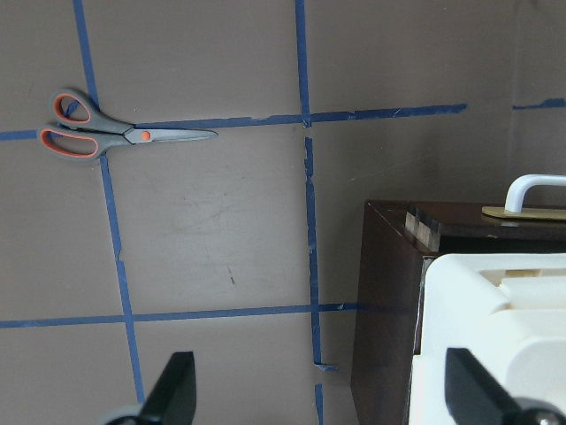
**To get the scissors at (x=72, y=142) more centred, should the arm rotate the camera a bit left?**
yes

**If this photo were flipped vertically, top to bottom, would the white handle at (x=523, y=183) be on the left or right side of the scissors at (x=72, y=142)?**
right

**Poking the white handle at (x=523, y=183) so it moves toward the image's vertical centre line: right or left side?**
right

